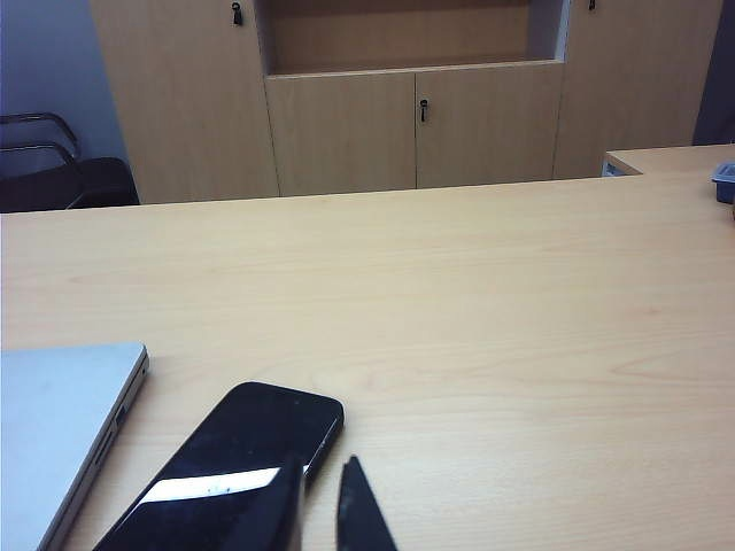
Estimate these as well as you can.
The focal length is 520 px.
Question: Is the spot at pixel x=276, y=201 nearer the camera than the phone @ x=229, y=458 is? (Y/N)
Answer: N

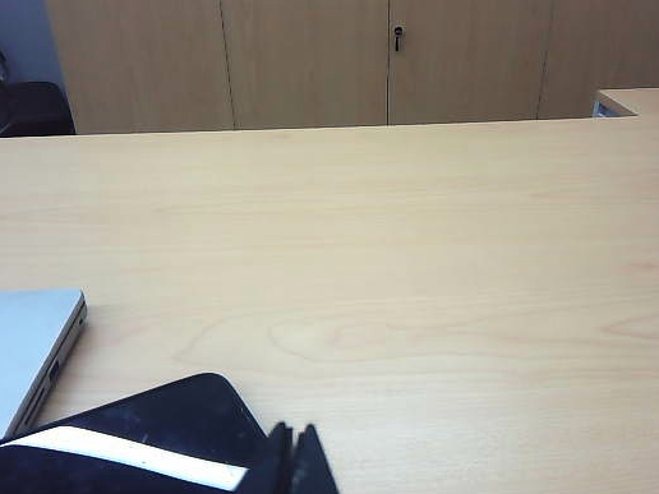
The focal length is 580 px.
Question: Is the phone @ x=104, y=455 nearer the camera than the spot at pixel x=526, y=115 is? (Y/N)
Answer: Y

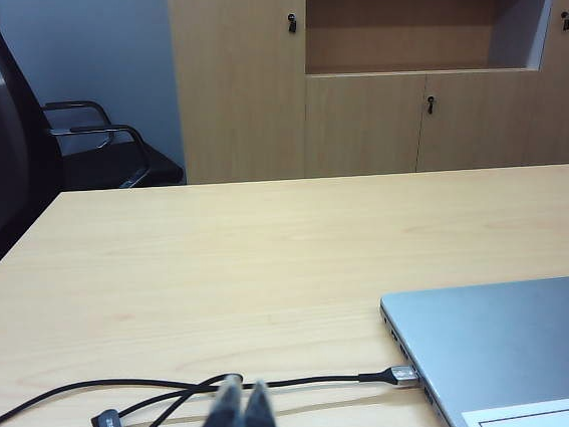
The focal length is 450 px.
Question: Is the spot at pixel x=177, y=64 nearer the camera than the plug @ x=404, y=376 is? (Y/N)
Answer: N

